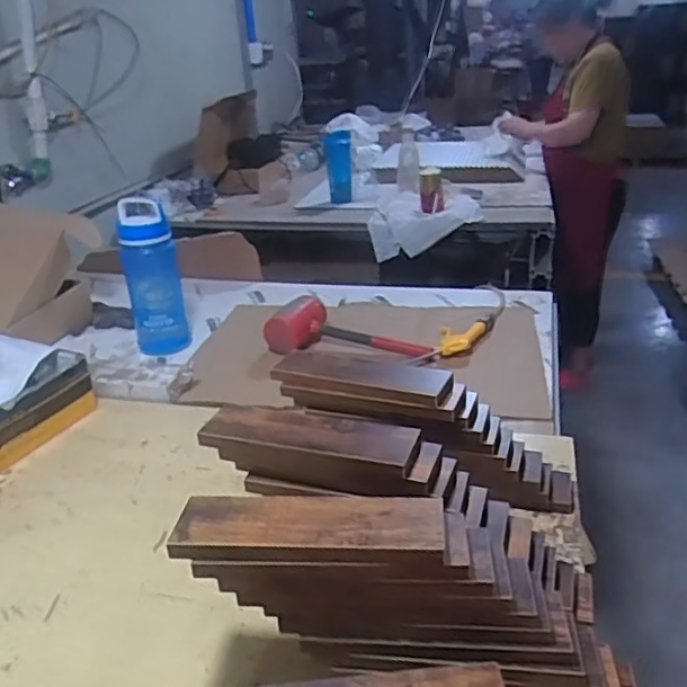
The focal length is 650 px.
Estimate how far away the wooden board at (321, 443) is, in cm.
64.0
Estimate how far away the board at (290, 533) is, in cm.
52.1
